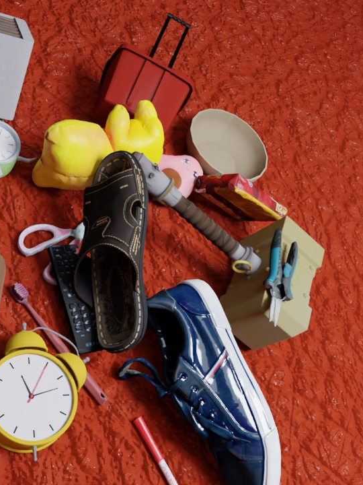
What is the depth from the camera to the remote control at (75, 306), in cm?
81.5
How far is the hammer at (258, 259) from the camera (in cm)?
88.7
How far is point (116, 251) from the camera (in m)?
0.75
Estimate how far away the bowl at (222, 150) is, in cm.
106.7
